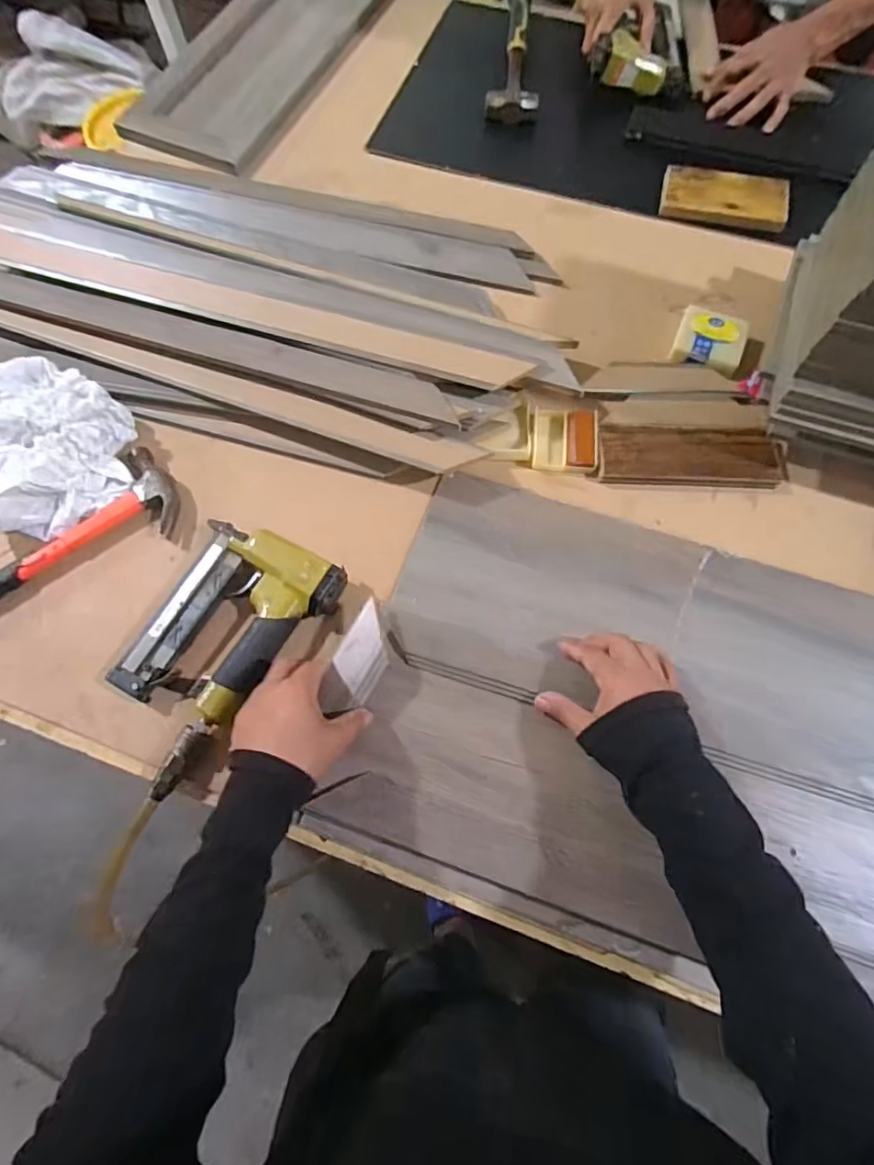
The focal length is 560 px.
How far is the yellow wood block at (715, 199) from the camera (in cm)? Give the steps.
Opposite edges: (661, 191), (788, 209)
Actual size ~ 16.3 cm
Size in pixels = sqrt((788 - 661)**2 + (209 - 191)**2) = 128 px
Distance = focal length * actual size / size in pixels = 560 * 16.3 / 128 = 71.3 cm
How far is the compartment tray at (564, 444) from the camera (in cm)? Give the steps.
Opposite edges: (530, 440), (598, 440)
Actual size ~ 7.4 cm
Size in pixels = 598 - 530 = 68 px
Distance = focal length * actual size / size in pixels = 560 * 7.4 / 68 = 60.9 cm
